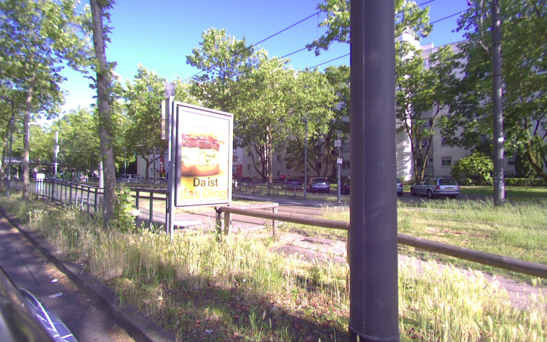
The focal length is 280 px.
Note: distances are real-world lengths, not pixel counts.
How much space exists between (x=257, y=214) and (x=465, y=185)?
104 feet

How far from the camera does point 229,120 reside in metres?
6.26

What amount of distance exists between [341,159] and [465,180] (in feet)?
52.9

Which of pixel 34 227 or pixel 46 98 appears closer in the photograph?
pixel 34 227

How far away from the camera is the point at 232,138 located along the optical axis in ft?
20.9

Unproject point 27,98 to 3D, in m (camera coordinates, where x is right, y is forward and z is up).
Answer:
(-14.86, 17.44, 4.26)

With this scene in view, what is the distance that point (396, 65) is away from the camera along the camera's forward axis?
193 cm

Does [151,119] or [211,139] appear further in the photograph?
[151,119]

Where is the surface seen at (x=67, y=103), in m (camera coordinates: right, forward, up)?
(-17.36, 24.39, 5.53)

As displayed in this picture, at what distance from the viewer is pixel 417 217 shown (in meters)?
9.64

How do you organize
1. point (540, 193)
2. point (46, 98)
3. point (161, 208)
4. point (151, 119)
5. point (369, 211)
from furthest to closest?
point (151, 119), point (540, 193), point (46, 98), point (161, 208), point (369, 211)

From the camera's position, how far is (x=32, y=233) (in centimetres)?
674

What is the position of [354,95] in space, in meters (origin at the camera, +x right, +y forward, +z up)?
(0.63, 2.09, 0.53)

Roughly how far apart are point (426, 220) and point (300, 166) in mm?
39252

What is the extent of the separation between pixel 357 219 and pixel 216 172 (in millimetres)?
4831

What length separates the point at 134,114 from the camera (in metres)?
30.6

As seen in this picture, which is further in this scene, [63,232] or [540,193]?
[540,193]

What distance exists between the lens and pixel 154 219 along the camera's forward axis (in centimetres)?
903

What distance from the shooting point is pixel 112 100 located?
5517 mm

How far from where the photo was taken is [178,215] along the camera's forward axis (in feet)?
33.4

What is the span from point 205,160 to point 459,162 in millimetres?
36278

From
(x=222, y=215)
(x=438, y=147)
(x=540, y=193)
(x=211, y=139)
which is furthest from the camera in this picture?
(x=438, y=147)

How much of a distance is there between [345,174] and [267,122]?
19.4 meters
